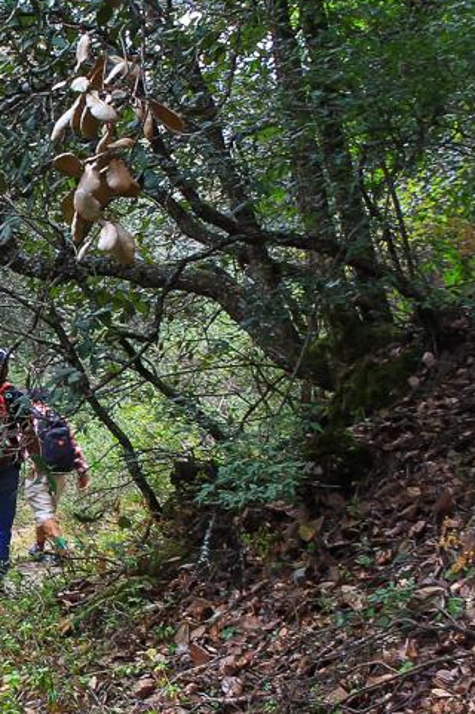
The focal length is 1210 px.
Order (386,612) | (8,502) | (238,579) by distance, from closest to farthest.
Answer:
(386,612) < (238,579) < (8,502)

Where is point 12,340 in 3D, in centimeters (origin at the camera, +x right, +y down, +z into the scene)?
(-139, -10, 746)

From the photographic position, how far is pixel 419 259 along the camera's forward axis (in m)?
7.79

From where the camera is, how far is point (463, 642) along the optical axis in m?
5.40

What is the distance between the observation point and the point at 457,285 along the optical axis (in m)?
7.82

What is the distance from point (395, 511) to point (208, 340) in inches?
68.2

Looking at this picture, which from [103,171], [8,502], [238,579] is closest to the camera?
[103,171]

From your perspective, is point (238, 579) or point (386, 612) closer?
point (386, 612)

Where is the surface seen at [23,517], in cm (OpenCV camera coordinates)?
(-236, 176, 1313)

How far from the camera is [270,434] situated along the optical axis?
7264 millimetres

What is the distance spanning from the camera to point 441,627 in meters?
5.51

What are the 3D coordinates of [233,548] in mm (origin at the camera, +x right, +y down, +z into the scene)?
(-21, 1153, 7257)

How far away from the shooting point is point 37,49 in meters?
5.74

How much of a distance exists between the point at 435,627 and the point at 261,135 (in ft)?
9.95

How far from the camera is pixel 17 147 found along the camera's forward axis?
5940mm

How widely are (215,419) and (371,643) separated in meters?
2.24

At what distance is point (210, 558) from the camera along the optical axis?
7.27m

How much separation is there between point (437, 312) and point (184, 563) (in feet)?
7.19

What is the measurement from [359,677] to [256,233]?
111 inches

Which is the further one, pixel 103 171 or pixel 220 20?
pixel 220 20

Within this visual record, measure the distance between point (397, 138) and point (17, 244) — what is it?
219 cm

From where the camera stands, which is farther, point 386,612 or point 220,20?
point 220,20

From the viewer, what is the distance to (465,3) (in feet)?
22.7
